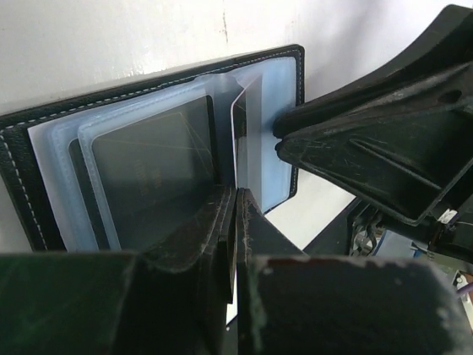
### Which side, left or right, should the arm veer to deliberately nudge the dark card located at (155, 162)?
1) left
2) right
1) left

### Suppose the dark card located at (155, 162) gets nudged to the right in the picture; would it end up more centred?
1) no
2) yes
2) yes

